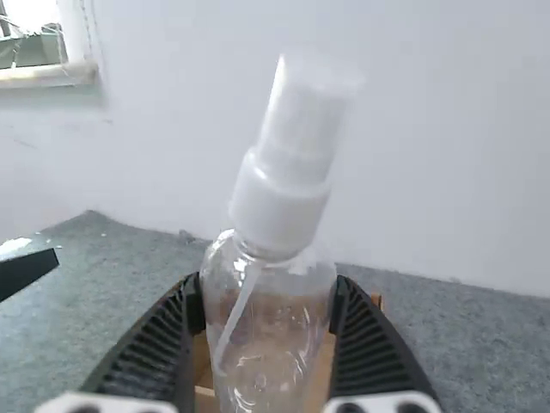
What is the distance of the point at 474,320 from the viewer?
0.410 meters

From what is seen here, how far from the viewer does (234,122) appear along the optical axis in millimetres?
549

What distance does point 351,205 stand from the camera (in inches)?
20.22

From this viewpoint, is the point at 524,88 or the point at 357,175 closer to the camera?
the point at 524,88

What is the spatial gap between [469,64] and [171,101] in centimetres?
40.4

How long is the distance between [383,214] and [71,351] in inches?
15.21

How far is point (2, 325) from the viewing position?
447mm

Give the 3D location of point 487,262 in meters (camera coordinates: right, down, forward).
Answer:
(0.244, 0.066, 0.464)

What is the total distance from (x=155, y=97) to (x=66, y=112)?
0.211 m

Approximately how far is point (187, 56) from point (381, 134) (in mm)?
291

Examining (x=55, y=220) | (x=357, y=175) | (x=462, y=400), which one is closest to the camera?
(x=462, y=400)

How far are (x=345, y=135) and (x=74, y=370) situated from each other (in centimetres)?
38.7

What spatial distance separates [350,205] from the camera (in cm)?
51.4

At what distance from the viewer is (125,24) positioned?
0.571 m

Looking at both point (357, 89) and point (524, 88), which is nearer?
point (524, 88)

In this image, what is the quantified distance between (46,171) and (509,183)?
79.9 centimetres

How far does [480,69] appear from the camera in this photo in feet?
1.310

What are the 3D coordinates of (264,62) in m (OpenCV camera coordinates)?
(-0.024, -0.186, 0.498)

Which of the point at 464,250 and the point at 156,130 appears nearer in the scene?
the point at 464,250

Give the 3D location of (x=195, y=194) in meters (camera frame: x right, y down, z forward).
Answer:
(-0.142, -0.021, 0.625)

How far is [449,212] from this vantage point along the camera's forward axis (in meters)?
0.463

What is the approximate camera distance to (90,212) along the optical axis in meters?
0.741

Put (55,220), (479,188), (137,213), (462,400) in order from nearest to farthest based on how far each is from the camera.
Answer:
(462,400), (479,188), (137,213), (55,220)
